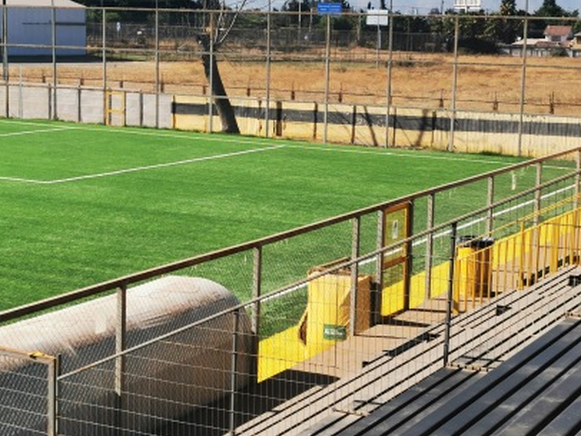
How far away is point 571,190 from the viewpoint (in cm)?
2705

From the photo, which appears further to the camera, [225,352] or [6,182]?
[6,182]

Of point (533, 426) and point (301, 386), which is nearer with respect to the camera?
point (533, 426)

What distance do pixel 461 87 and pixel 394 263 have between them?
63.2 meters

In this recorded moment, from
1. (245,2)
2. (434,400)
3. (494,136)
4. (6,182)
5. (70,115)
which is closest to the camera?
(434,400)

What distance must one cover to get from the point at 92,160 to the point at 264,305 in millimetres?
17350

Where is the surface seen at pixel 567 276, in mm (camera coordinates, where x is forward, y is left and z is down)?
(13640, -3057, 648)

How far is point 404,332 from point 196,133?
28087mm

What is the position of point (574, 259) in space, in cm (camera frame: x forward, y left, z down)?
(1571, -361, 53)

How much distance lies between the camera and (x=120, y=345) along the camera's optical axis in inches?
390

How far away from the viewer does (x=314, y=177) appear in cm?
2999

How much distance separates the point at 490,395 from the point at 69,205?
56.7ft

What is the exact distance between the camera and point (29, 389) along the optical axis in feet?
31.0

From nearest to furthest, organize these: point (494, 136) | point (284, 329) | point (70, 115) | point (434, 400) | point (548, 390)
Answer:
point (548, 390), point (434, 400), point (284, 329), point (494, 136), point (70, 115)

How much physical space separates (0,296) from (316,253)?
5.04 meters

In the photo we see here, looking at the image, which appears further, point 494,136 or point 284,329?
point 494,136

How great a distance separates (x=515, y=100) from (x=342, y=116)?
28.9m

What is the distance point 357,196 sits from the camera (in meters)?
27.2

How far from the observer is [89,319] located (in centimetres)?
1070

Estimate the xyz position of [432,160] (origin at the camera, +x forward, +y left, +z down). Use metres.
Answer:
(34.34, -3.96, -1.59)

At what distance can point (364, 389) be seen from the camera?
1039cm

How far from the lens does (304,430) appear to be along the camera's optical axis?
31.3ft

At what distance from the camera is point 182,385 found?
1088cm
